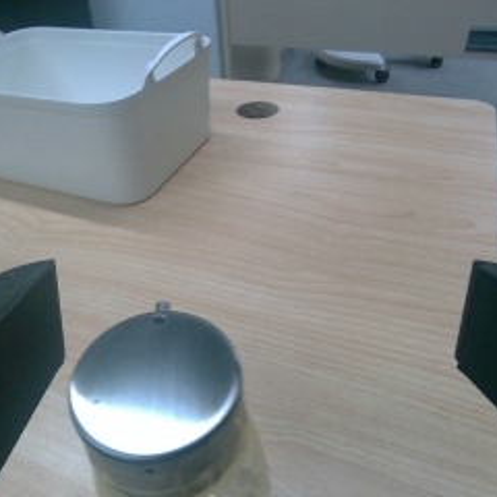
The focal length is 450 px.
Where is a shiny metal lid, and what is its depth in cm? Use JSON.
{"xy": [156, 384], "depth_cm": 12.9}
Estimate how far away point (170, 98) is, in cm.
38.0
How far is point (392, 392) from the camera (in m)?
0.238
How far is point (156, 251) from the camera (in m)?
0.341
